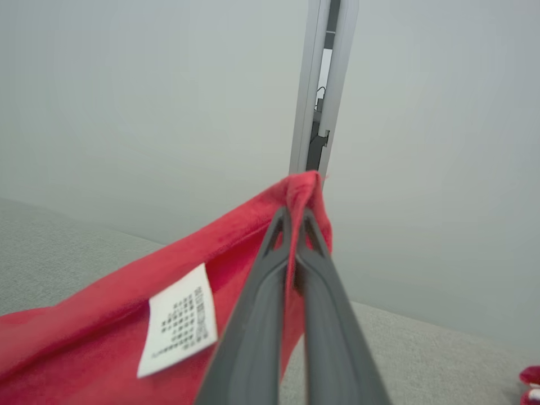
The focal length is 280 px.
How far do you reckon the surface at x=100, y=161 is from the surface at x=480, y=301? Measure in centimeters. Round it. Just the number. Answer: 100
What distance is there between the surface at x=530, y=91 and the surface at x=262, y=48? Measure in centimeters. Round it. Just the number. Answer: 47
which one closer to camera, the surface at x=457, y=265 or the surface at x=530, y=91? Answer: surface at x=530, y=91
Checking: how far is the surface at x=262, y=48 from my camera right now? Measure in centimeters. Round it. Just the number. Answer: 53
For the surface at x=100, y=161 and the surface at x=148, y=95, which is farther from the camera? Answer: surface at x=100, y=161
the camera and the surface at x=376, y=328 more than 50 cm apart? Answer yes or no. Answer: No
